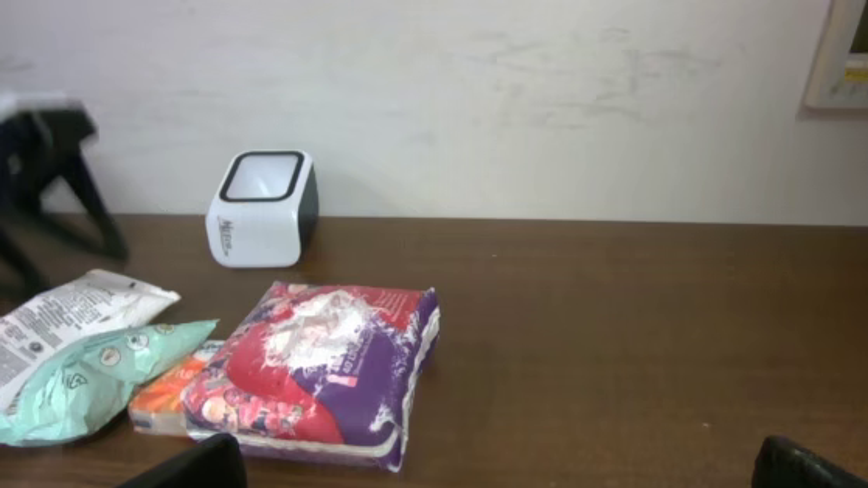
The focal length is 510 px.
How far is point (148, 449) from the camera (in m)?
0.309
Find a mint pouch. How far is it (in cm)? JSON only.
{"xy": [78, 390], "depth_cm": 28.6}
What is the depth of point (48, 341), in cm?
32.6
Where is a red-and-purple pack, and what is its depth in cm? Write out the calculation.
Position in the image: (305, 383)
Opposite edges: (214, 358), (416, 380)
Span in the image = sqrt((416 - 214)**2 + (380 - 358)**2) = 203 px
Actual span ~ 12.0 cm
Distance = focal length * actual span / span in the image = 510 * 12.0 / 203 = 30.1 cm
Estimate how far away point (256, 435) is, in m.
0.274
